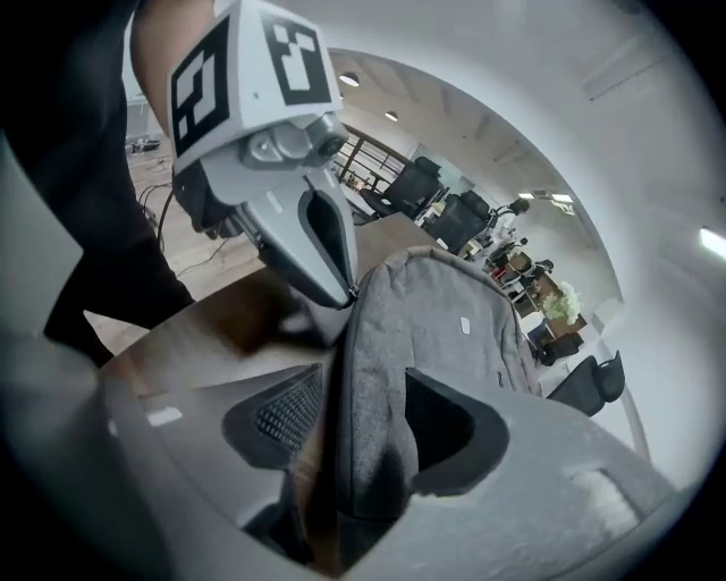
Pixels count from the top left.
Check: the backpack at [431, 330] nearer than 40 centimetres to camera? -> Yes
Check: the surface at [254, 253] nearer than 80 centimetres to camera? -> No
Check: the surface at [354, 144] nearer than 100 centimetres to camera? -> No
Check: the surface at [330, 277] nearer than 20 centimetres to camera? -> Yes
